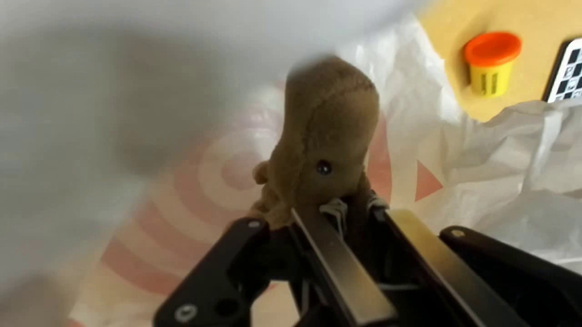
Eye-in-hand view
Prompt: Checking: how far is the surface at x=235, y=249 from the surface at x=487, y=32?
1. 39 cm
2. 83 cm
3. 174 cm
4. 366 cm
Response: 1.

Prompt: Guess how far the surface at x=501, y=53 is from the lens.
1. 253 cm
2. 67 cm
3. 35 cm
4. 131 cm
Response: 3.

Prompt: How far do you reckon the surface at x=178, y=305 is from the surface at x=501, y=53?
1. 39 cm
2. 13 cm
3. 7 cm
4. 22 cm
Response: 1.

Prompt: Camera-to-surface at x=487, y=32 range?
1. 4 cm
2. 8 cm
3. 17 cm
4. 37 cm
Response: 4.

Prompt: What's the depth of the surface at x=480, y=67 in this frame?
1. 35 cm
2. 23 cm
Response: 1.

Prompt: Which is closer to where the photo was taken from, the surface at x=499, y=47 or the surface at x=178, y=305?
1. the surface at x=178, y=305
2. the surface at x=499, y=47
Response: 1.

